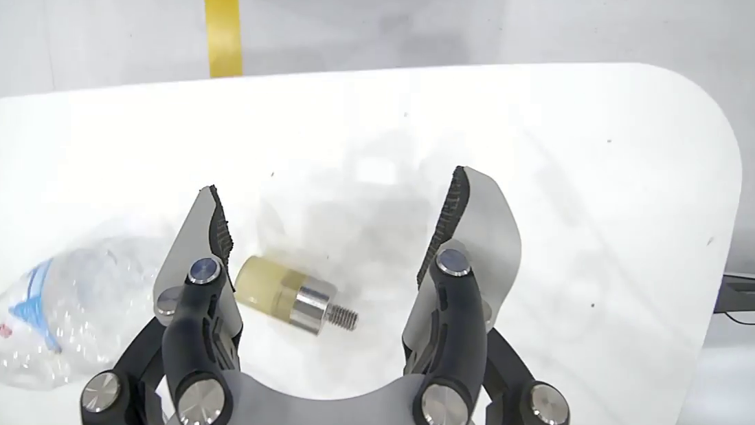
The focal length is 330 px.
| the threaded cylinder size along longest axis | 0.062 m |
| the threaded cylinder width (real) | 0.023 m |
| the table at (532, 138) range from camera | 0.124 m |
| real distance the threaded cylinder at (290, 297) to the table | 0.124 m |
